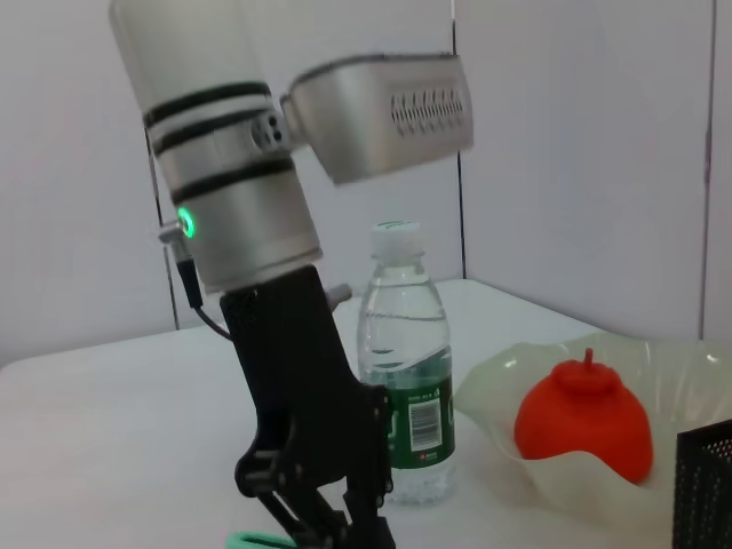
Need to know if the spot at pixel column 694, row 98 is further from the camera than the orange located at column 585, row 416.
yes

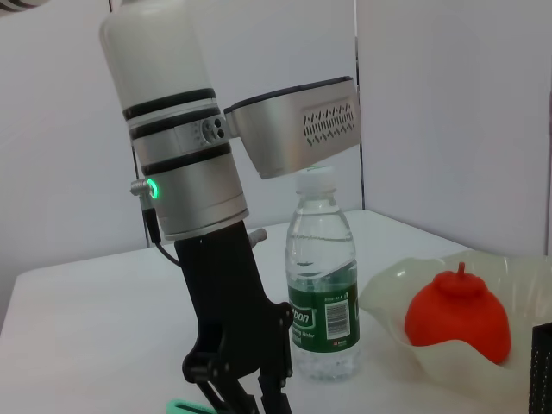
Need to know if the spot at pixel column 454, row 360 is further from the camera than the spot at pixel column 208, row 262.
yes

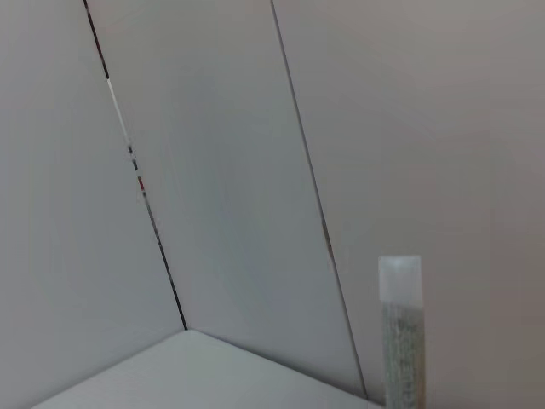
Need to know if the grey panelled wall located at column 213, row 152 is further from the camera than the spot at pixel column 256, row 42.
yes

